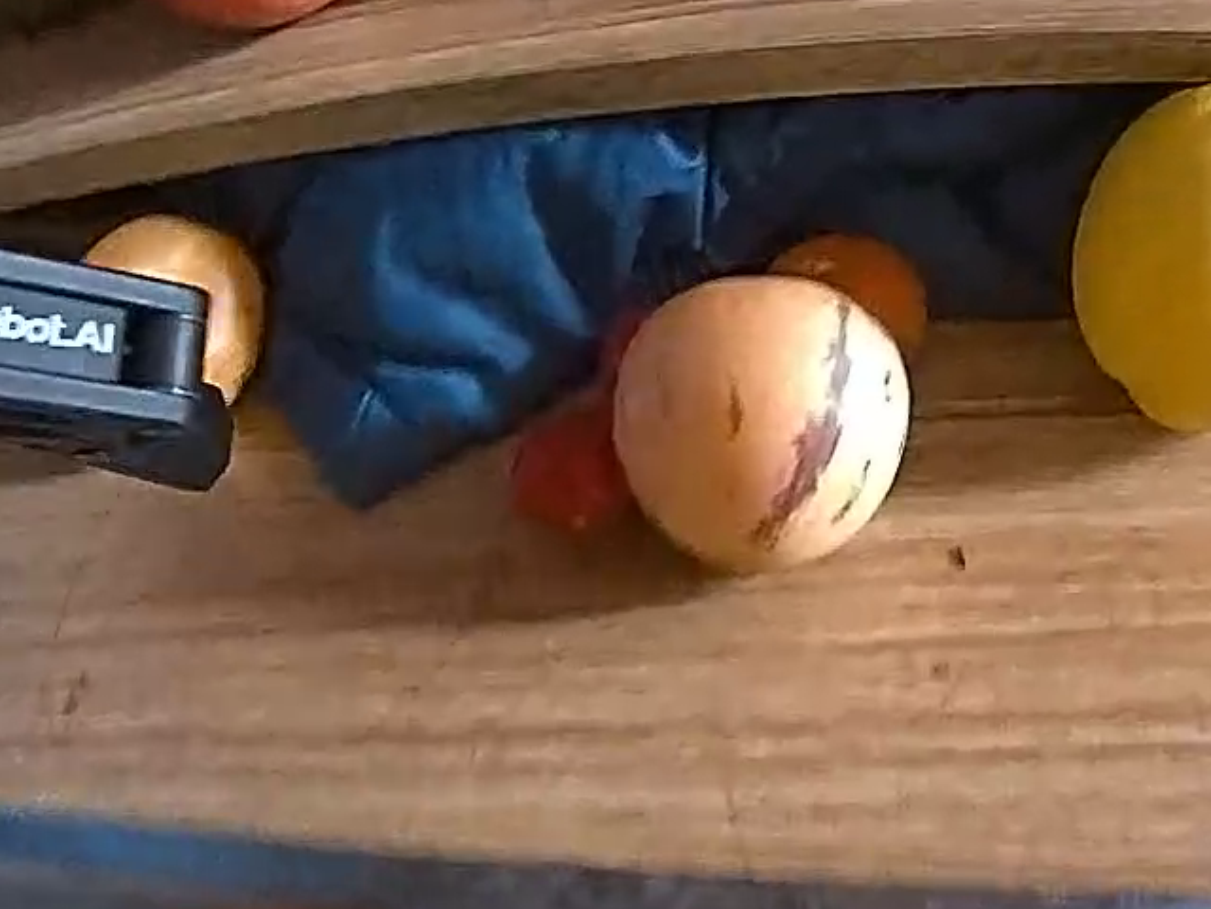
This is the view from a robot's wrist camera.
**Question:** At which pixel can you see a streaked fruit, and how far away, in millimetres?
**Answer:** column 763, row 417, 211 millimeters

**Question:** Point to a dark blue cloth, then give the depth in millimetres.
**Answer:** column 456, row 273, 265 millimeters

